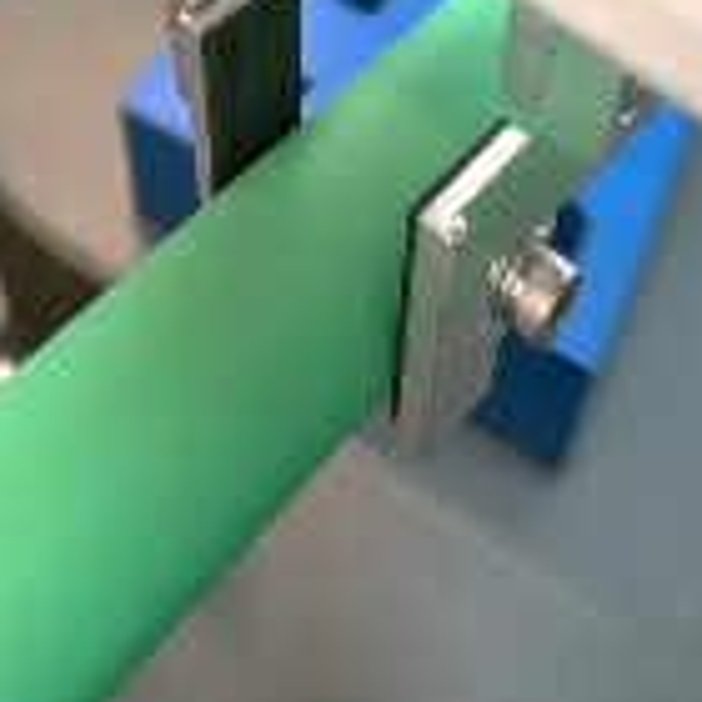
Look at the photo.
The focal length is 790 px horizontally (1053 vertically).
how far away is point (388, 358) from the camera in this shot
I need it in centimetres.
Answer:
13.1
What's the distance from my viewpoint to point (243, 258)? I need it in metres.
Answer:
0.120
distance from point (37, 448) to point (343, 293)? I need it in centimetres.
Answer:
4.8
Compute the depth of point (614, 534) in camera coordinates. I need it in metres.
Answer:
0.321
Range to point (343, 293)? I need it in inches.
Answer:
4.8
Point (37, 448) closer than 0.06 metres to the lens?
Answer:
No
